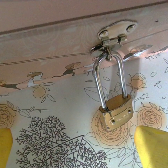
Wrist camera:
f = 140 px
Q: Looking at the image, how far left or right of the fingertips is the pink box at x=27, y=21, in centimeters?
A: Left: 2 cm.
